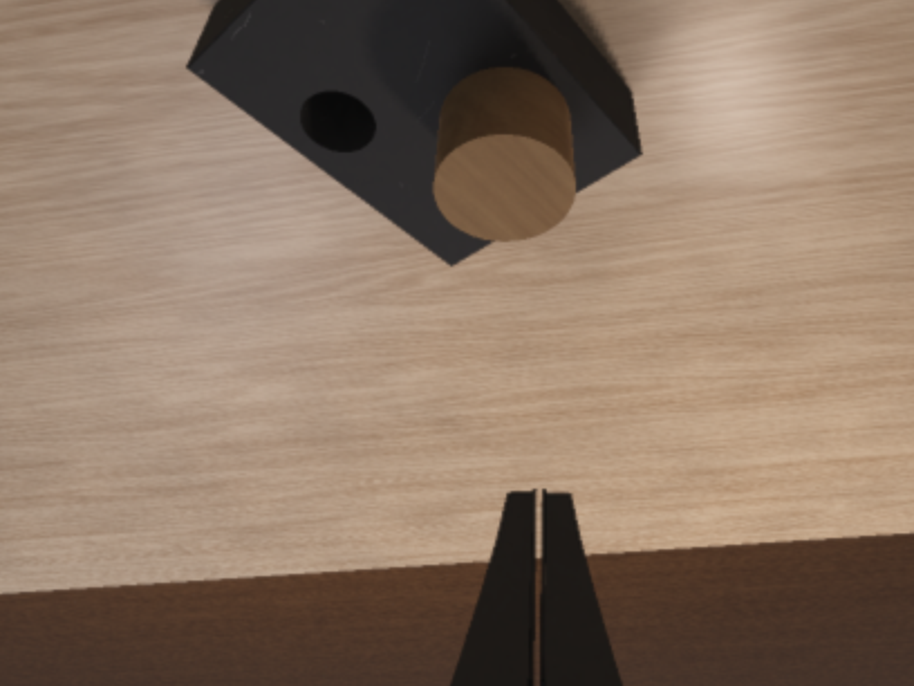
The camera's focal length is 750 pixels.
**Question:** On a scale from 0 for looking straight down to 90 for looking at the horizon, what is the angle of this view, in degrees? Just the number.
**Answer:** 54

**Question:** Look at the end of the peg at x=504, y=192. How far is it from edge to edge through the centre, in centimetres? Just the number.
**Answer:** 4

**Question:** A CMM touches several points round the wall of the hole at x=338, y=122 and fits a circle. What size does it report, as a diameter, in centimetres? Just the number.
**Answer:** 2

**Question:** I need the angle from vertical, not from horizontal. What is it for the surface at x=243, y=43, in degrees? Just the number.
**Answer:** 90

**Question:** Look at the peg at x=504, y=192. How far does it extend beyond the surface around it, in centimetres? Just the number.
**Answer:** 3

